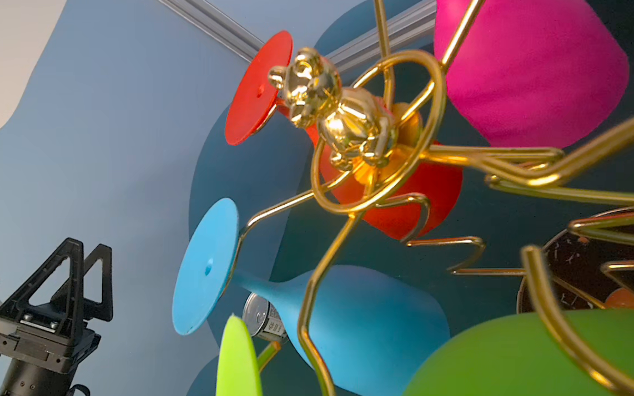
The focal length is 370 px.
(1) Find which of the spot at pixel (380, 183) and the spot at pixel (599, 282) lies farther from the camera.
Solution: spot at pixel (599, 282)
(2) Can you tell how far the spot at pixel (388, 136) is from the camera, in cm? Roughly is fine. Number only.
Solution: 15
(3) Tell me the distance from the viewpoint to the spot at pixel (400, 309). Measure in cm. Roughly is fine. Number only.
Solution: 25
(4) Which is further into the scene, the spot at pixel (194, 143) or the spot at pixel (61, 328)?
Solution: spot at pixel (194, 143)
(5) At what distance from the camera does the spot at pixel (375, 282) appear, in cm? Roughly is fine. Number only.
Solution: 26
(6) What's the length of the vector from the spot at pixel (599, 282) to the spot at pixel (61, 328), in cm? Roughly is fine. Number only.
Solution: 43
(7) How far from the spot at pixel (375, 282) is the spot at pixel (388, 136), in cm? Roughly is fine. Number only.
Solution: 13
